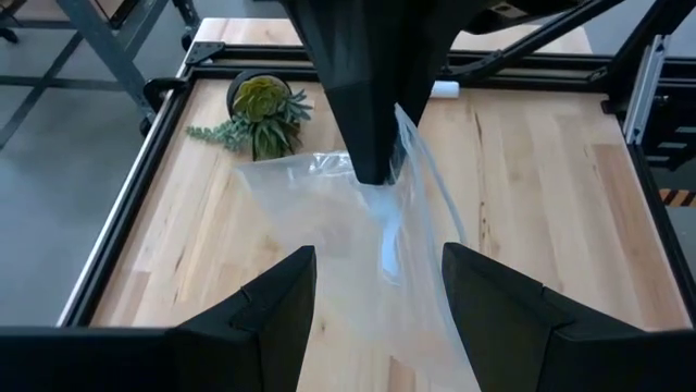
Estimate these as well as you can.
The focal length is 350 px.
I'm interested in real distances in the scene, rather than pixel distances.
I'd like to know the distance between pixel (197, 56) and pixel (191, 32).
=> around 1434 millimeters
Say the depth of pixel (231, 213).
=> around 510 millimeters
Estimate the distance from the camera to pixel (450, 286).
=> around 97 millimeters
